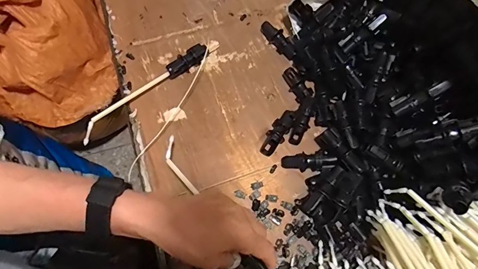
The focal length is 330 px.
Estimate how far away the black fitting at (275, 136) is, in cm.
43.8
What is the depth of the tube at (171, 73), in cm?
44.3
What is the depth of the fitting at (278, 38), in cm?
48.1
